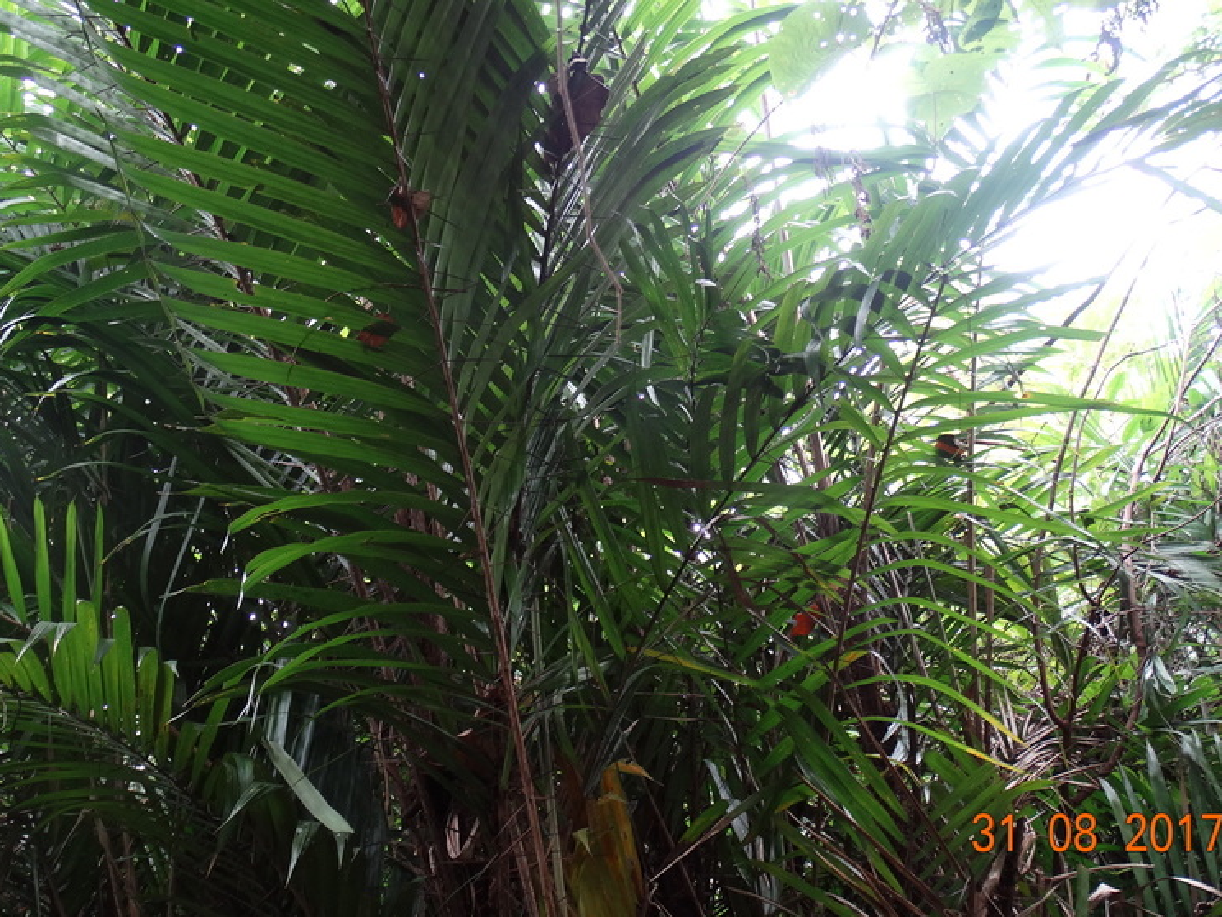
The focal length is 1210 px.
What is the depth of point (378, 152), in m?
1.533
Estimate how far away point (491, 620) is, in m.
1.715
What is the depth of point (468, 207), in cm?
149.8
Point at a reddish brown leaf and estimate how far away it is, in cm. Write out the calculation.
Position in the image: (580, 110)
Edge pixels: (552, 165), (587, 61)
Apparent size = √((587 − 552)² + (165 − 61)²) = 110 px
Real size ≈ 14.3 cm
Distance from the camera = focal length × real size / apparent size = 1210 × 14.3 / 110 = 157.3 cm
